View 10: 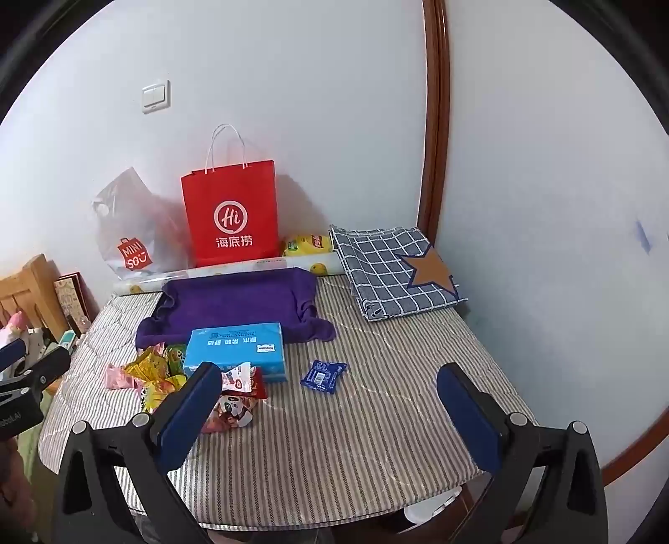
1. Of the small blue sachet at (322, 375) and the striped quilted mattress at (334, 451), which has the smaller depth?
The striped quilted mattress
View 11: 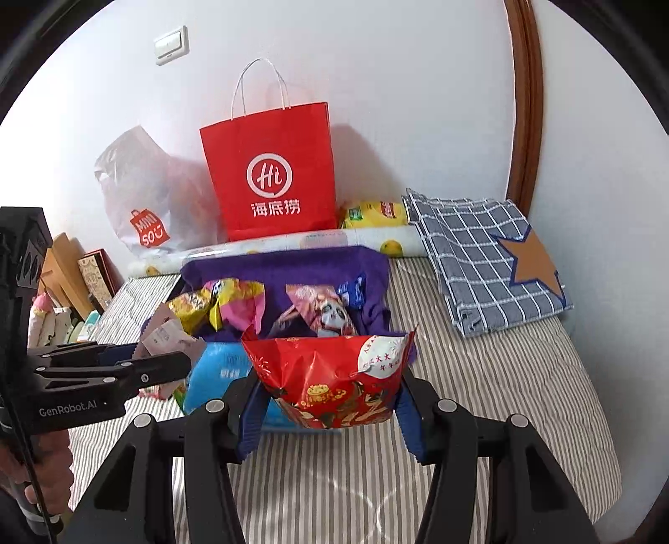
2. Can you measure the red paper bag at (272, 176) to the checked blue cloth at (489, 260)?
40.3 cm
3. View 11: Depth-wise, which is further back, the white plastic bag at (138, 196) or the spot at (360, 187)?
The spot at (360, 187)
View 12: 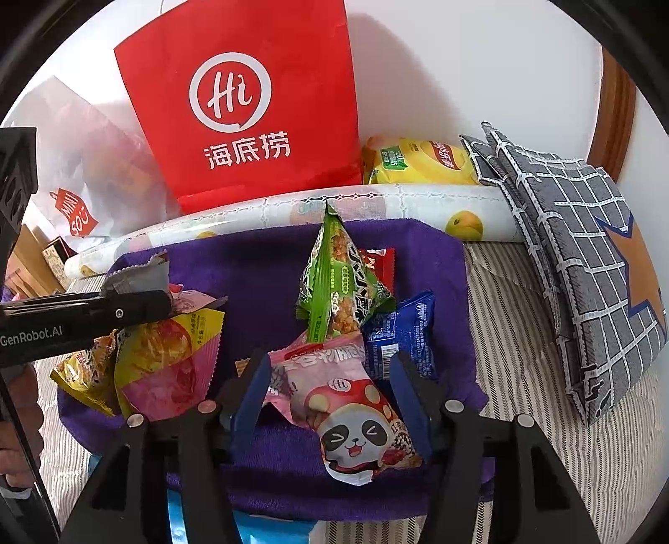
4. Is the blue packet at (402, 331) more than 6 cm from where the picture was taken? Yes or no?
Yes
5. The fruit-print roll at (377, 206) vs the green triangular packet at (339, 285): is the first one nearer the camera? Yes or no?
No
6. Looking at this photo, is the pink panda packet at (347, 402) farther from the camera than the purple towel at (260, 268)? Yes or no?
No
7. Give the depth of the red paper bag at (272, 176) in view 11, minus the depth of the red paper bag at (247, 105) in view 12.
23.3 cm
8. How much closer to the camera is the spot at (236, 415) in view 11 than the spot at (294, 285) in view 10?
49.9 cm
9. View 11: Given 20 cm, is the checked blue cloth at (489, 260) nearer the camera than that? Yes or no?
No
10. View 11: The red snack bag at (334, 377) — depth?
7.9 cm
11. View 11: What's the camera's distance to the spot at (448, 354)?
29.8 cm
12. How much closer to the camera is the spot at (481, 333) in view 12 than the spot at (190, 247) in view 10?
46.4 cm
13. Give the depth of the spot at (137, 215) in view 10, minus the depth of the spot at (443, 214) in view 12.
25.7 cm
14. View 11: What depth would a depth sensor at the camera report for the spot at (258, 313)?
33.7 cm
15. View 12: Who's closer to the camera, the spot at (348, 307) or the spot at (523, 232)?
The spot at (348, 307)
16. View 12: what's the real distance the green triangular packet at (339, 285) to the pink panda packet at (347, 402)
5.9 cm
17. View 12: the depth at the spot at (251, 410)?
8.2 cm
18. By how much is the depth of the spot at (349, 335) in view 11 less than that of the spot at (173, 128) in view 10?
18.1 cm
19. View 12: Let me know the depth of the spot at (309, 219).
21.4 cm
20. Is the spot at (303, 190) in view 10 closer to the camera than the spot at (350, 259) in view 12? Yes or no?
No
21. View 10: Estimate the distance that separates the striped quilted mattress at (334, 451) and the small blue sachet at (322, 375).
12.2 cm
